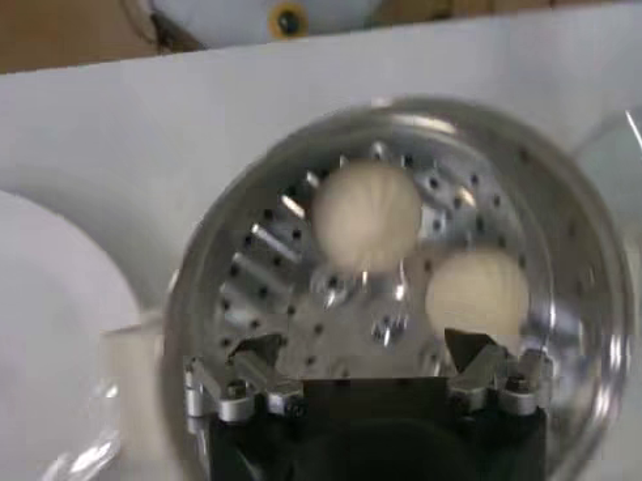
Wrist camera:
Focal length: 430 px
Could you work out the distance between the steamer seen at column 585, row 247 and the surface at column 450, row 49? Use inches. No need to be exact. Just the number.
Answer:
11
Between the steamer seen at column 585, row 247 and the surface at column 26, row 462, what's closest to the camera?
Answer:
steamer seen at column 585, row 247
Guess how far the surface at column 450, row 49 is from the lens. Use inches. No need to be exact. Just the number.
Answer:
18
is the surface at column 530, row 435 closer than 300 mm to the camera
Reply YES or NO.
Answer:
YES
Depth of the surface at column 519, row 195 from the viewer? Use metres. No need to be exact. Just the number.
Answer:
0.31
